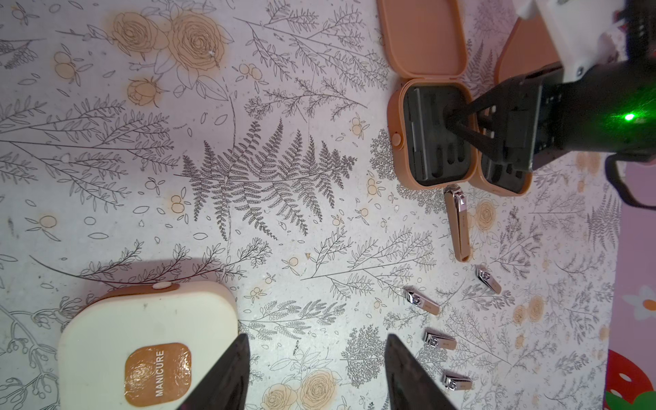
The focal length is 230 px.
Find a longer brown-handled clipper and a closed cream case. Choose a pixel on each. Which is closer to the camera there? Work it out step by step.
Longer brown-handled clipper: at (460, 228), depth ≈ 26.7 cm
Closed cream case: at (142, 347), depth ≈ 15.3 cm
Compare the depths: 15.3 < 26.7
Answer: closed cream case
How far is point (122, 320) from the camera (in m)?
0.15
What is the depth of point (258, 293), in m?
0.20
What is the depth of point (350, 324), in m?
0.24
